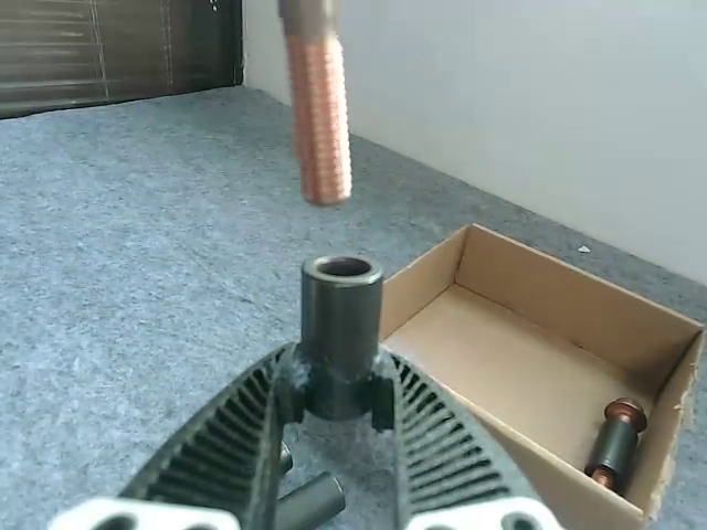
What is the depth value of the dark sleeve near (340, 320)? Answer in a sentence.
Relative to the camera, the dark sleeve near (340, 320) sits at a depth of 4.1 inches.
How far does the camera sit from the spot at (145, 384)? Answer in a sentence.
From the viewpoint of this photo, the spot at (145, 384) is 10.6 inches away.
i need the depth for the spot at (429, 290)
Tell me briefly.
The scene depth at the spot at (429, 290) is 13.3 inches.
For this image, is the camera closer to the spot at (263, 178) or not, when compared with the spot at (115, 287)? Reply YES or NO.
NO
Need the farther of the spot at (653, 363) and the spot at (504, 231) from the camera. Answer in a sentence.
Of the spot at (653, 363) and the spot at (504, 231), the more distant from the viewpoint is the spot at (504, 231).
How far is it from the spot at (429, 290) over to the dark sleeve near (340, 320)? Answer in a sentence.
From the spot at (429, 290) to the dark sleeve near (340, 320) it is 9.4 inches.
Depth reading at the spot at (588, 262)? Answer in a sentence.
Relative to the camera, the spot at (588, 262) sits at a depth of 16.8 inches.
